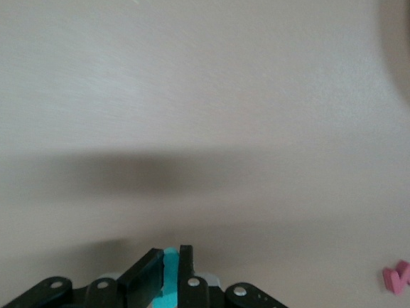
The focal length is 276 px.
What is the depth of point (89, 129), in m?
0.177
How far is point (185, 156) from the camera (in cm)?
19.1
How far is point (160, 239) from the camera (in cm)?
19.4
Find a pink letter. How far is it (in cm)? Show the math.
Pixel: (397, 276)
Endpoints: (396, 264), (396, 294)
Apparent span = 294 − 264 = 30 px
Real span ≈ 2.4 cm
Distance from the camera = focal length × real span ÷ apparent span = 276 × 2.4 ÷ 30 = 22.1 cm
